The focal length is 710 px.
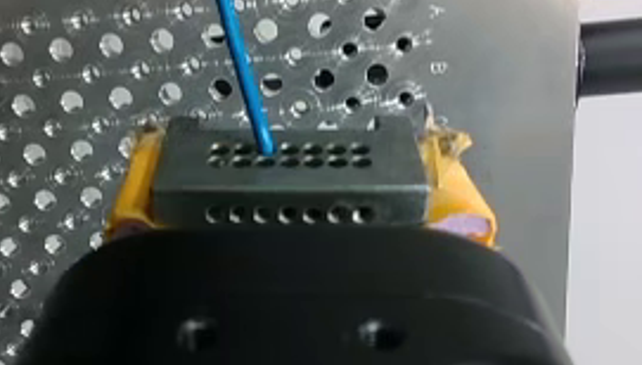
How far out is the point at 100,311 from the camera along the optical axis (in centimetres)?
8.0

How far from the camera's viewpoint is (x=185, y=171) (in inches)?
4.84

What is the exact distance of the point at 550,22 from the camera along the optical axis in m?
0.27

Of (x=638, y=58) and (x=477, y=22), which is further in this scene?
(x=638, y=58)

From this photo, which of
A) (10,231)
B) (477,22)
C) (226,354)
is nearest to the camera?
(226,354)

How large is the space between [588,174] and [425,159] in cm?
20.3

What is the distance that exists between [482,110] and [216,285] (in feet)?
0.70

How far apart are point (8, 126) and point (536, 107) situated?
20.8cm

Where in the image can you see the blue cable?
(238, 36)

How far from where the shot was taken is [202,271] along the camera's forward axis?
0.09 m

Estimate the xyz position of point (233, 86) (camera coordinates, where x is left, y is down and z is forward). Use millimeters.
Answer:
(34, -37, 276)

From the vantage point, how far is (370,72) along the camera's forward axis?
10.82 inches

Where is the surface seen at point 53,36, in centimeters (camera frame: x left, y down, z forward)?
(10.3, -5.6, 27.1)

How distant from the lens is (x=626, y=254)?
32.7cm

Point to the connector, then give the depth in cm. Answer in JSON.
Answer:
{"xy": [287, 162], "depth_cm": 12.8}

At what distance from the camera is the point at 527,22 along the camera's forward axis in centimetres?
26.8

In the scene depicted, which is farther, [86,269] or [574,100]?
[574,100]

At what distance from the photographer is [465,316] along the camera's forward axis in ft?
0.26

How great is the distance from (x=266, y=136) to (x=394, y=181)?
26 millimetres
